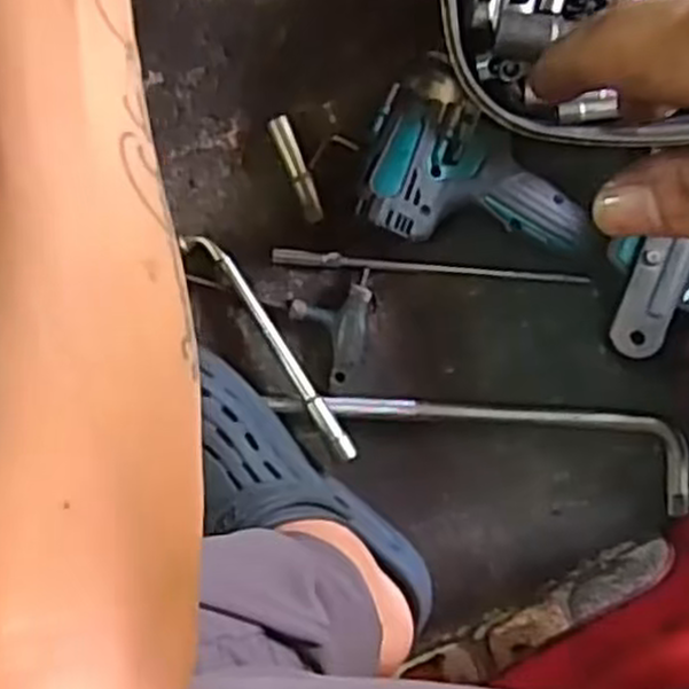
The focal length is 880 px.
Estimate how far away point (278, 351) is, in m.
0.600
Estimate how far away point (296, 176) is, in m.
0.603
